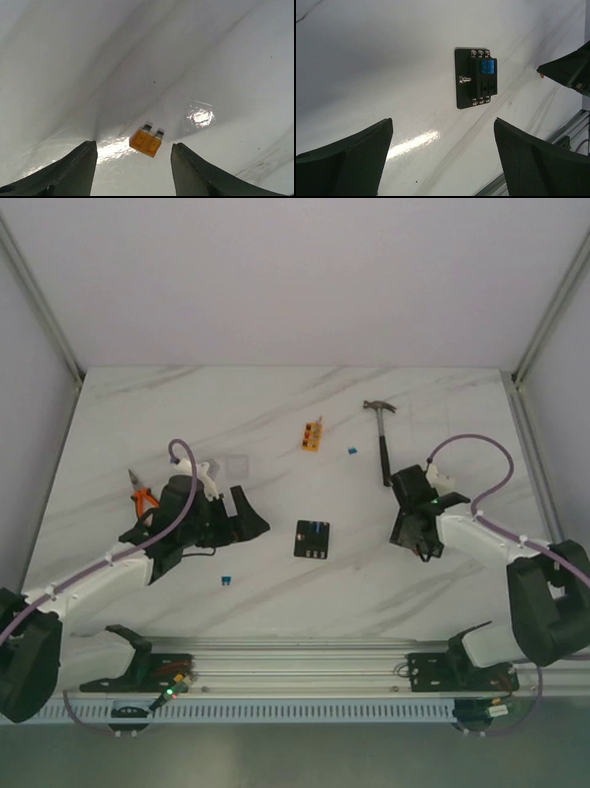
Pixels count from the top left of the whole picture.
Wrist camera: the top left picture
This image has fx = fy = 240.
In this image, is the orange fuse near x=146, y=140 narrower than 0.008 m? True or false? false
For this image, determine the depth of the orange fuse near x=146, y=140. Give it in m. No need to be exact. 0.16 m
